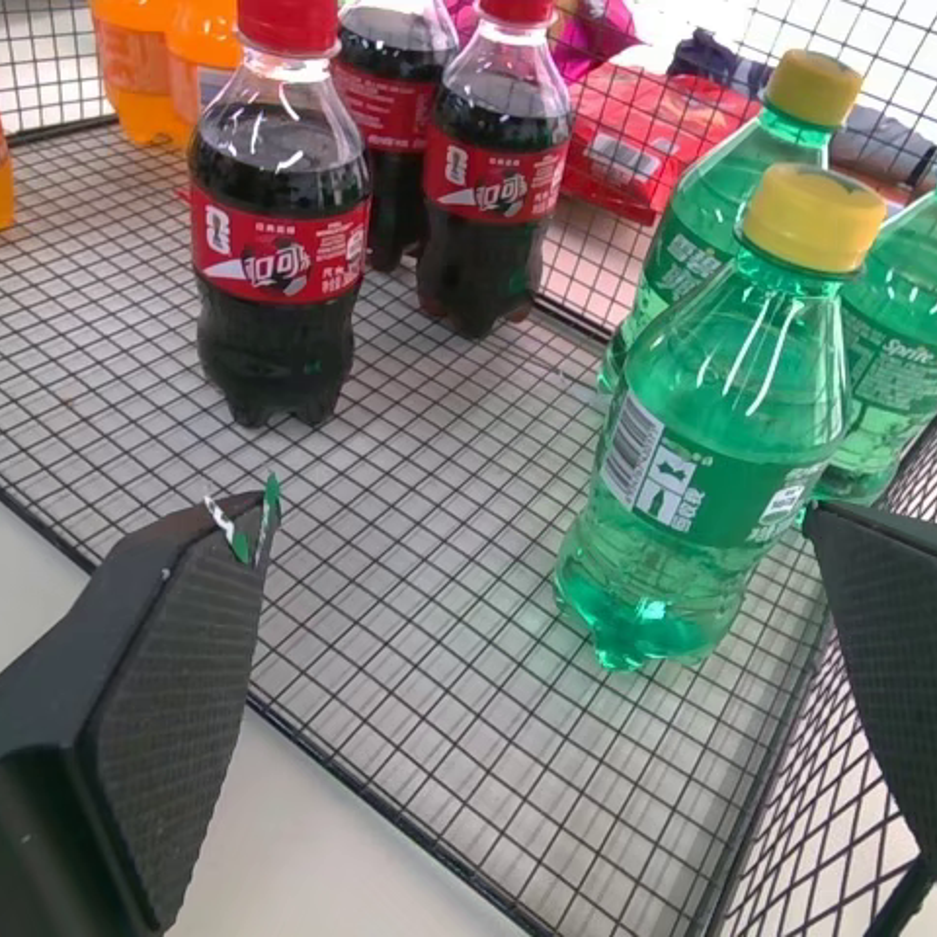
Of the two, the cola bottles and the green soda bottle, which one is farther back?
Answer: the cola bottles
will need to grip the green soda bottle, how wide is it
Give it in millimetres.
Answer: roughly 58 mm
